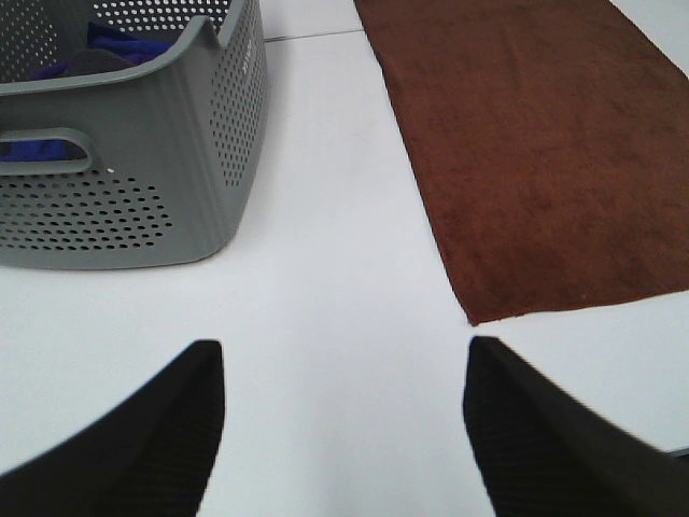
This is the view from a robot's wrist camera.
Prompt: what is distance of the surface at (406, 70) to the camera
Response: ~63.2cm.

Prompt: How far is the surface at (542, 463) away from the surface at (86, 234)?
Response: ~40.1cm.

Prompt: What's the straight distance from the surface at (376, 339) over to the surface at (617, 437)?
Response: ~33.0cm.

Prompt: The surface at (253, 119) to the surface at (406, 70), how far?
Response: ~21.6cm.

Prompt: Relative to the camera, is the surface at (253, 119) farther off than the surface at (376, 339)? Yes or no?
Response: Yes.

Prompt: How far off is the surface at (542, 463) from whoever took this picture?
Response: ~8.2cm.

